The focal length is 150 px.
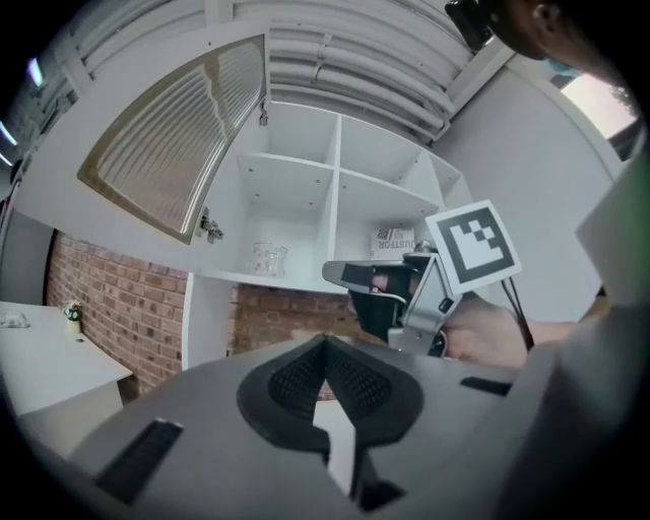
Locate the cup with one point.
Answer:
[267,258]

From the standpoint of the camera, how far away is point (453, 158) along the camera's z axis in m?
0.922

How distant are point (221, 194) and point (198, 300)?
9.85 inches

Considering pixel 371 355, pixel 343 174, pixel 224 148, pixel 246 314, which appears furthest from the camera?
pixel 246 314

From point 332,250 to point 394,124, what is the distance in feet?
5.170

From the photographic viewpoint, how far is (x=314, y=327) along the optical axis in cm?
58.7

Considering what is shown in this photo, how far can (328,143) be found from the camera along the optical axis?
1.924 ft

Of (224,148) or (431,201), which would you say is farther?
(431,201)

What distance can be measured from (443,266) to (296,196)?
512mm

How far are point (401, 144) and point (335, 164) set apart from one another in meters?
0.419

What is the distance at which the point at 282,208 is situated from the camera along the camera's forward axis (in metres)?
0.581

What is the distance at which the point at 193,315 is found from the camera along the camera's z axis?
0.835 ft

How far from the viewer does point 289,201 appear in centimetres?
54.2

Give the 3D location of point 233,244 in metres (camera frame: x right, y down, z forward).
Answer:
(-0.288, -0.051, 0.439)

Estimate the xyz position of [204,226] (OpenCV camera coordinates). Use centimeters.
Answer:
(-24.5, -6.8, 26.2)

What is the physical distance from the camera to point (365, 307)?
185mm

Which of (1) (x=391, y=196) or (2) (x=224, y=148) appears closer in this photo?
(2) (x=224, y=148)

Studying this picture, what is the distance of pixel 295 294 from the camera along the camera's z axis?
1.947 feet
